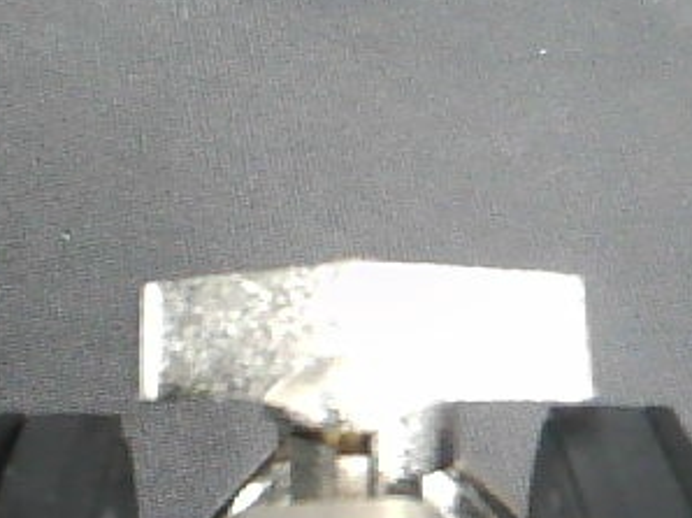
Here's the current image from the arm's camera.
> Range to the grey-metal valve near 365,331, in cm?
10.7 cm
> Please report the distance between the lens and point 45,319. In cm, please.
40.3 cm
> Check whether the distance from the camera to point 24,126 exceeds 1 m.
nope
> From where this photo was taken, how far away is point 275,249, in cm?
41.6 cm
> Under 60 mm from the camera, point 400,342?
nope
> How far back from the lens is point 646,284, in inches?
16.2 in
